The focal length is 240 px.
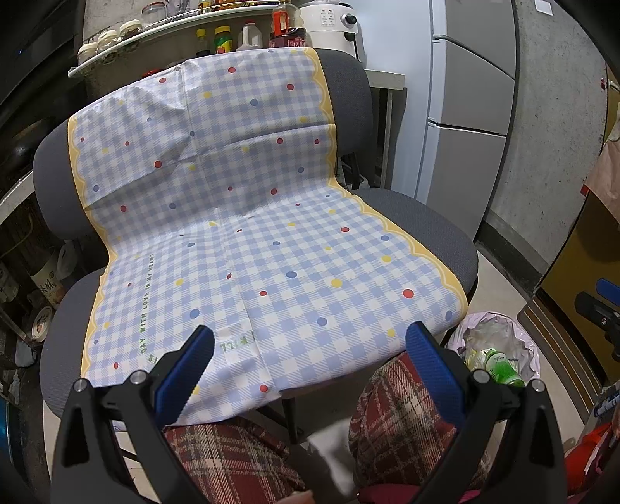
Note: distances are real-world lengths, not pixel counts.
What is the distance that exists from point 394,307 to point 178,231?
0.46m

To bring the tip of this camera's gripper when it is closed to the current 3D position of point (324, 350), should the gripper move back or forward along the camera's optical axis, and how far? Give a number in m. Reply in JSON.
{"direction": "forward", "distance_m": 0.120}

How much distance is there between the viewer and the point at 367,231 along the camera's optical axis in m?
0.41

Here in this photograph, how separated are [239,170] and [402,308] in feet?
1.27

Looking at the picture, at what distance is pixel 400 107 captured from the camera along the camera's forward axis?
605 mm

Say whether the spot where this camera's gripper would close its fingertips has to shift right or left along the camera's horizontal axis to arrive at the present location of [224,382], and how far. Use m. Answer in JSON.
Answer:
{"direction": "left", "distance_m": 0.094}

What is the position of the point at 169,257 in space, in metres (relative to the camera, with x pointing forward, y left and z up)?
(0.382, 0.254, 0.008)

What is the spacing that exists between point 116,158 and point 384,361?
581 mm

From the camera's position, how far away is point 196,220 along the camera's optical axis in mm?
474

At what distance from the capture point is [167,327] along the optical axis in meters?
0.27

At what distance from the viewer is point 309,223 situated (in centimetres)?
44.4

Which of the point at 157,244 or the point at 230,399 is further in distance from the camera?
the point at 157,244

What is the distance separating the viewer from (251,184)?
1.545 ft

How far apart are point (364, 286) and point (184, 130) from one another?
41.6cm

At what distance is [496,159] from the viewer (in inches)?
27.05

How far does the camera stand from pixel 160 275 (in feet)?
1.15

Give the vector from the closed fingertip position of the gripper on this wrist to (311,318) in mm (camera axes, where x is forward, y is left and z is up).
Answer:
(144, -3, -32)

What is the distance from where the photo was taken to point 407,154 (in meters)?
0.68

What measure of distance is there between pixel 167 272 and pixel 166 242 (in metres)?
0.12

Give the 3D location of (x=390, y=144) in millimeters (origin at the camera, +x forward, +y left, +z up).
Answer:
(732, -283, 410)

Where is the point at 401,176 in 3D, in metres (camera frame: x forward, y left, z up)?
(0.749, -0.318, 0.293)

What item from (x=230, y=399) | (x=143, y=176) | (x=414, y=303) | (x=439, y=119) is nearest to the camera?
(x=230, y=399)

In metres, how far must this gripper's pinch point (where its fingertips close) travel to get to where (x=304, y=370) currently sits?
0.14

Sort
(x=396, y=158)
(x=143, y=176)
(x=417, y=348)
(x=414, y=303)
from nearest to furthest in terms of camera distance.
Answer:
(x=417, y=348) → (x=414, y=303) → (x=143, y=176) → (x=396, y=158)

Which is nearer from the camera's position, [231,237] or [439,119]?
[231,237]

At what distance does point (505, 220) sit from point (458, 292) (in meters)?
0.96

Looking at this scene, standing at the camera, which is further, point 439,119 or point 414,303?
point 439,119
